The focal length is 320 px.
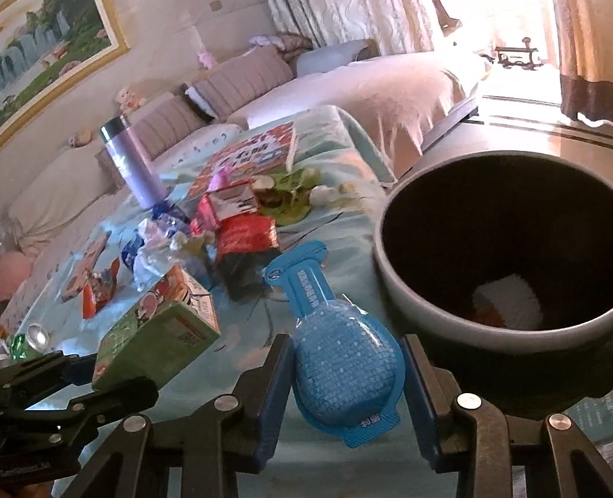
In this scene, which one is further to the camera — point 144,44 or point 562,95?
point 144,44

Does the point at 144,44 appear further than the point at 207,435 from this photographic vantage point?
Yes

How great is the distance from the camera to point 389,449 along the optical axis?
0.125m

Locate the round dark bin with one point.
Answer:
[507,262]

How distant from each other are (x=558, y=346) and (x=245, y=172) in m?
0.386

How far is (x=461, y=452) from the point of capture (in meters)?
0.058

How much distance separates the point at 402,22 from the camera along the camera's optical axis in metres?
1.587

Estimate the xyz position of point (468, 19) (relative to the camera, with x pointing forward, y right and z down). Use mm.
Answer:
(2251, 1521, -2336)

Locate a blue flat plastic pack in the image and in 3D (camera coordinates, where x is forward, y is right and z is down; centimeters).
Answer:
[342,350], at (11.0, 1.2, 3.6)

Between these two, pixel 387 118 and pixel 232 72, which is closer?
pixel 387 118

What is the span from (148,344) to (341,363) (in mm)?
104

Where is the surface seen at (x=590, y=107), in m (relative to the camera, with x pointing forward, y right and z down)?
(1.031, 1.443, -0.774)

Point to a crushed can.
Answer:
(29, 337)

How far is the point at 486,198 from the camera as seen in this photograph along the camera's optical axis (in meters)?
0.260

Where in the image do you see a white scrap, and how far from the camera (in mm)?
[510,301], 276 mm

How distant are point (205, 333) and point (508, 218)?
0.277m

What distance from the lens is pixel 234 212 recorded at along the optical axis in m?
0.274

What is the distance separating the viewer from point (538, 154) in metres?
0.218

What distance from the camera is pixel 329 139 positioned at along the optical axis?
0.458 m

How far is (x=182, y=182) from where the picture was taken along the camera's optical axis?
1.981ft

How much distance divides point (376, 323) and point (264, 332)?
0.416 ft
